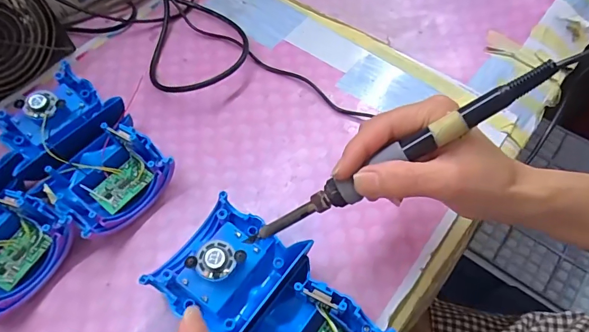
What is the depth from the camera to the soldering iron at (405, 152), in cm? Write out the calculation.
Opposite edges: (253, 241), (559, 67)
True size parallel to the image plane ~ 21.0 cm
Size in the image = sqrt((559 - 253)**2 + (241 - 67)**2) = 352 px
Focal length ~ 420 px
Distance from the camera = focal length * true size / size in the image = 420 * 21.0 / 352 = 25.1 cm
